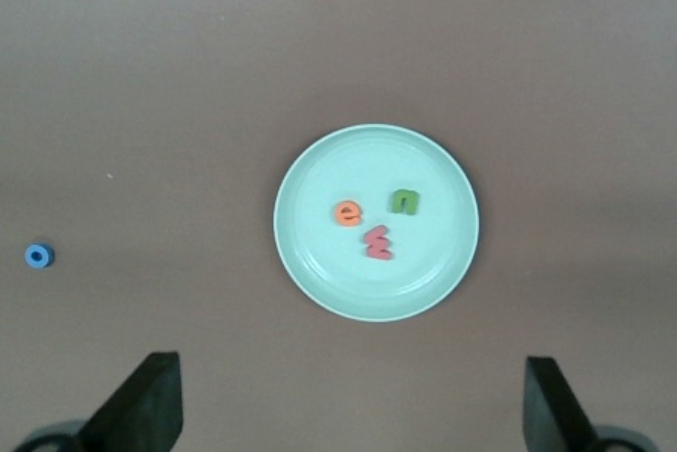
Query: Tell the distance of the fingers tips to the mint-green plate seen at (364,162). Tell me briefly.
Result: The distance from the fingertips to the mint-green plate seen at (364,162) is 0.412 m.
